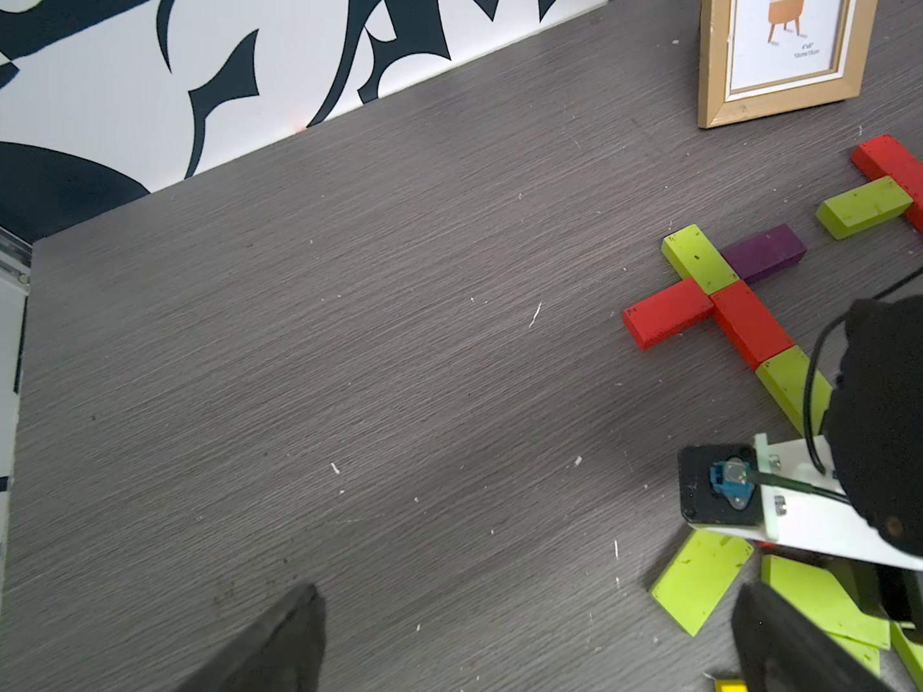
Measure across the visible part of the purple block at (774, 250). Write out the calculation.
Actual size ≈ 5.7 cm
Edges: (732, 267), (800, 240)
Size in the image = sqrt((800 - 732)^2 + (267 - 240)^2) = 73 px
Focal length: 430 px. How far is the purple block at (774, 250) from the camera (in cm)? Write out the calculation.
Depth = focal length * actual size / size in the image = 430 * 5.7 / 73 = 33.6 cm
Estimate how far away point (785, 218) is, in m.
0.361
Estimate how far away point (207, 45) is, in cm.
43.6
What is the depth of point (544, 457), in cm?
30.0
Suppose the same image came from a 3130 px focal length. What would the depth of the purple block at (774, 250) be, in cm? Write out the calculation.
Depth = focal length * actual size / size in the image = 3130 * 5.7 / 73 = 244.4 cm
